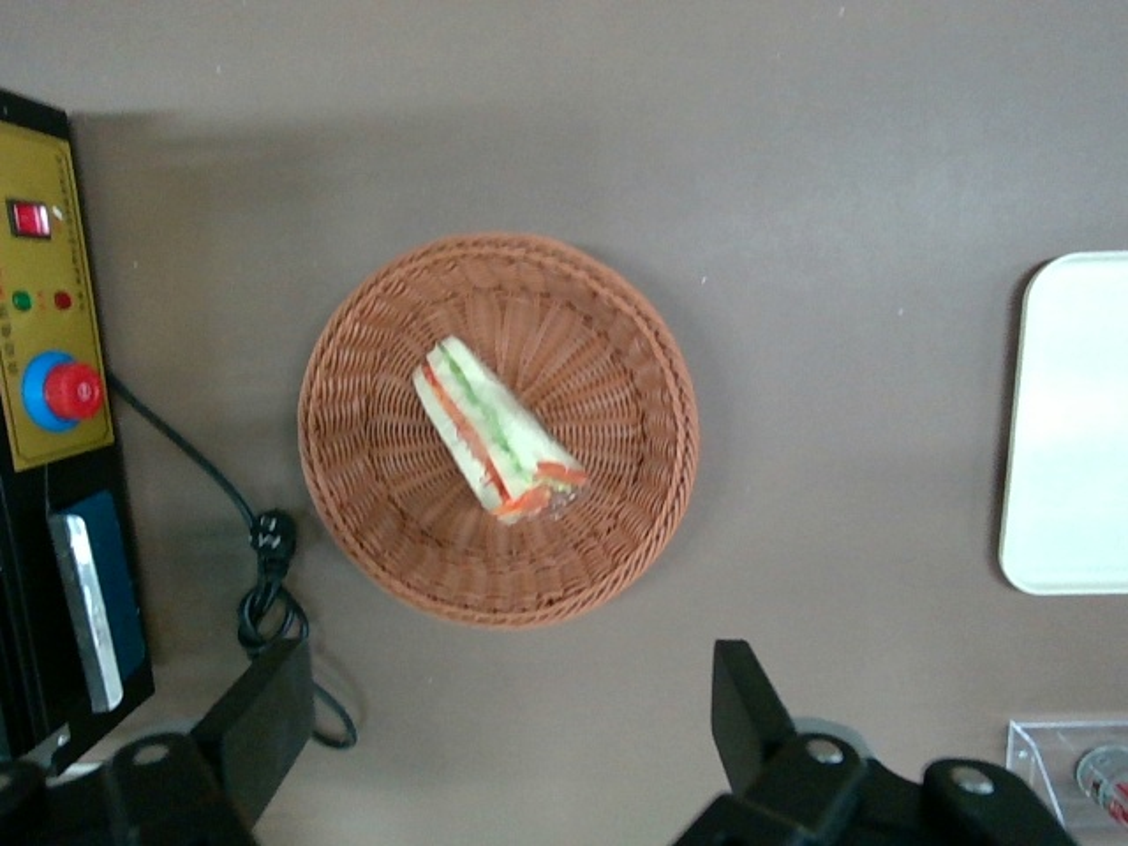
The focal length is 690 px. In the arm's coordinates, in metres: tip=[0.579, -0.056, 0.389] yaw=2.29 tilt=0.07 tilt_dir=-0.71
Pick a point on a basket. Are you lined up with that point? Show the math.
Basket: at (570, 335)
Spot straight below the gripper: (581, 415)
Gap right in the image ~ -0.008 m
Gap up in the image ~ 0.061 m
Image right, in the arm's axes = (cos(yaw), sin(yaw)) = (cos(2.29), sin(2.29)) = (-0.659, 0.752)
Image up, in the arm's axes = (-sin(yaw), cos(yaw)) = (-0.752, -0.659)
Move = gap right * image right + gap up * image up = -0.008 * (-0.659, 0.752) + 0.061 * (-0.752, -0.659) = (-0.041, -0.046) m
Target = tip + move = (0.579, -0.056) + (-0.041, -0.046) = (0.538, -0.102) m
Length of the move = sqrt((-0.041)**2 + (-0.046)**2) = 0.062 m
Lined up (within 0.02 m)? 0.062 >= 0.02, so no
